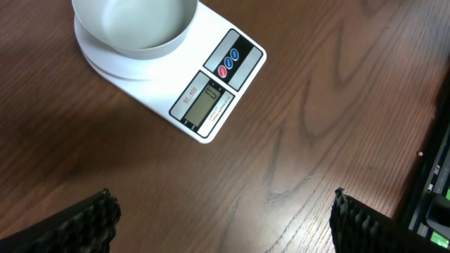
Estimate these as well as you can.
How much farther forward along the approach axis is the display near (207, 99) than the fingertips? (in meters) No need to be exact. 0.20 m.
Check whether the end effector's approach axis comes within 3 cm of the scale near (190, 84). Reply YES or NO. NO.
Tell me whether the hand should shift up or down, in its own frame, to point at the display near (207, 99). Down.
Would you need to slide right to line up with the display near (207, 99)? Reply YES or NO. NO.
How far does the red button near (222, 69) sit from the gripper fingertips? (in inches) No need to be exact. 9 in.
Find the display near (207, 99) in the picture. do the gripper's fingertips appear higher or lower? Lower.
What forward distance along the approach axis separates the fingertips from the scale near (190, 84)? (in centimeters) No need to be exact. 20 cm.
